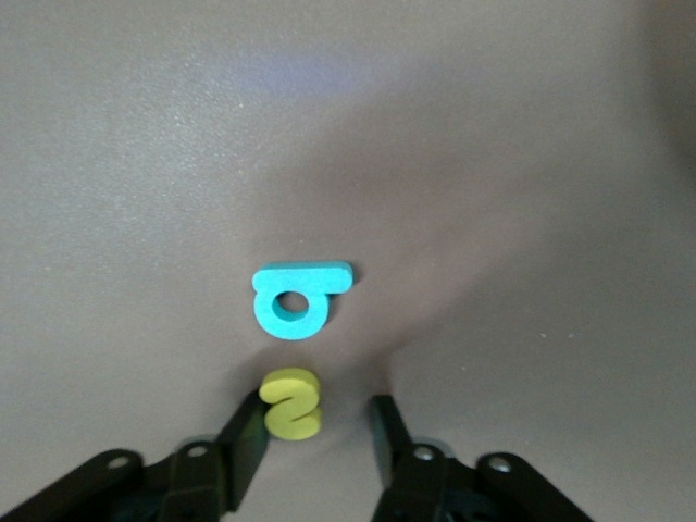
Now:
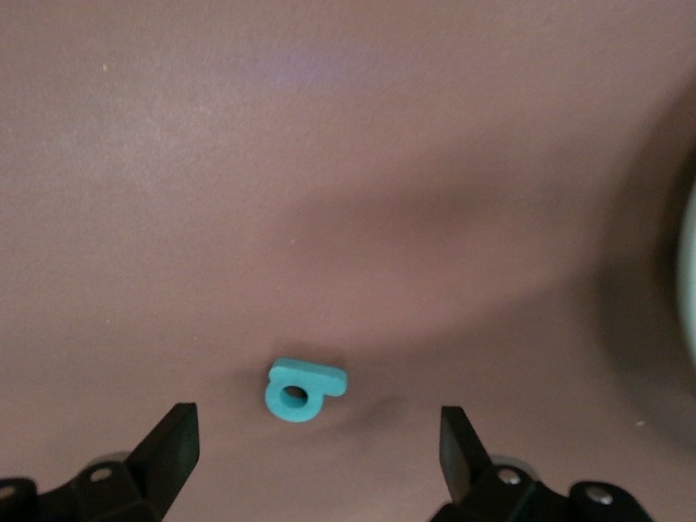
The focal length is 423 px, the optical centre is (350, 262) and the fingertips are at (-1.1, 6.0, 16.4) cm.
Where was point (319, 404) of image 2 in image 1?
[323, 308]
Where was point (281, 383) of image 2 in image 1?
[270, 291]
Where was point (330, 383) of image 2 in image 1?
[331, 277]
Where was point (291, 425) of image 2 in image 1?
[293, 344]
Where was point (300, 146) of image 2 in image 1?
out of view
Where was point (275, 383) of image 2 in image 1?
[264, 292]
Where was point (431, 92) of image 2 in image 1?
out of view
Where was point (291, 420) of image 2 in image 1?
[293, 337]
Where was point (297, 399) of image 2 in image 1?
[296, 311]
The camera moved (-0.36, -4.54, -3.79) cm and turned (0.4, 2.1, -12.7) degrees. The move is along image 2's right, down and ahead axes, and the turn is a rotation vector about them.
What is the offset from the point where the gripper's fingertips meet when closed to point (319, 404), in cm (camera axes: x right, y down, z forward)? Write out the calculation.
In image 1: (323, 308)
Lens distortion: small
Corrected for the turn = (323, 308) rotated by (-0.4, -2.1, 12.7) degrees = (298, 302)
Parallax in y = 302 - 404 = -102 px
Pixels from centre = 302 - 262 = 40 px
Depth = (focal length * move down - pixels from centre * move ahead) / parallax = (423 * (-4.54) - 40 * (-3.79)) / (-102) = (-1920.42 - (-151.6)) / (-102) = -1768.82 / (-102) = 17.3 cm
Right of the camera = (x - centre x) * depth / focal length = (319 - 350) * 17.3 / 423 = -1.3 cm
Down from the camera = (y - centre y) * depth / focal length = (404 - 262) * 17.3 / 423 = 5.8 cm
From the fingertips = (right, down, depth) - fingertips = (-1.3, 5.8, 17.3) - (-1.1, 6.0, 16.4) = (-0.2, -0.2, 0.9) cm
Between the fingers? maybe
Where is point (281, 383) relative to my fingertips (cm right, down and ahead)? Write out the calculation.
In image 1: (270, 291)
Lens distortion: small
Corrected for the turn = (270, 291) rotated by (-0.4, -2.1, 12.7) degrees = (249, 274)
Parallax in y = 274 - 383 = -109 px
Pixels from centre = 274 - 262 = 12 px
Depth = (focal length * move down - pixels from centre * move ahead) / parallax = (423 * (-4.54) - 12 * (-3.79)) / (-109) = (-1920.42 - (-45.48)) / (-109) = -1874.94 / (-109) = 17.2 cm
Right of the camera = (x - centre x) * depth / focal length = (281 - 350) * 17.2 / 423 = -2.8 cm
Down from the camera = (y - centre y) * depth / focal length = (383 - 262) * 17.2 / 423 = 4.9 cm
From the fingertips = (right, down, depth) - fingertips = (-2.8, 4.9, 17.2) - (-1.1, 6.0, 16.4) = (-1.7, -1.1, 0.8) cm
Between the fingers? maybe
